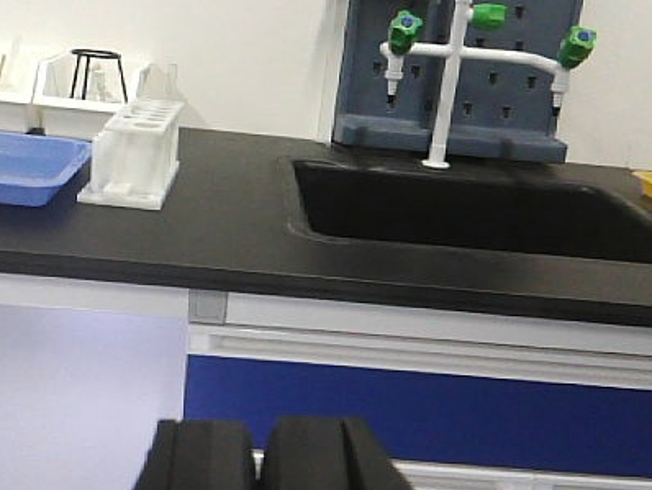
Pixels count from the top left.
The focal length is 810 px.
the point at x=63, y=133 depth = 125.7 cm.
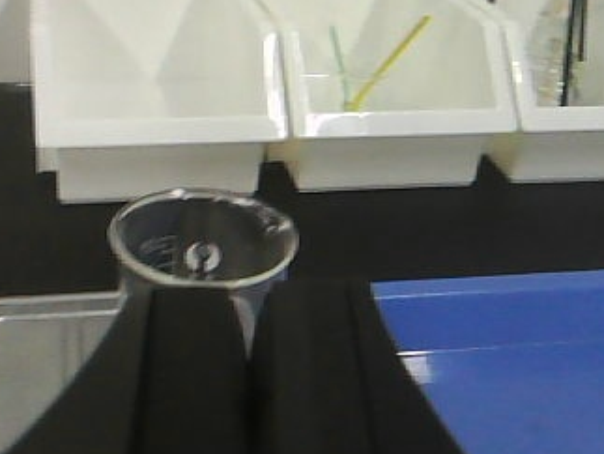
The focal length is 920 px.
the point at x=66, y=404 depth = 9.4 cm.
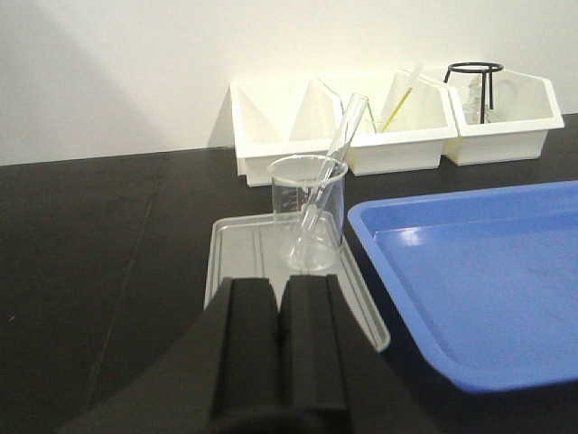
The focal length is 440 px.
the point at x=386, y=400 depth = 7.2 cm.
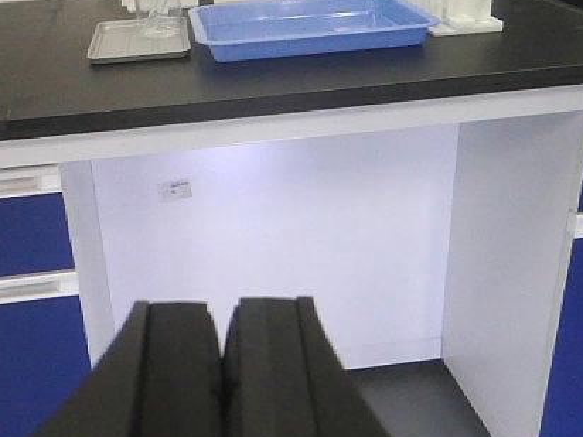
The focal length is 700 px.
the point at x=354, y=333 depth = 145.0 cm.
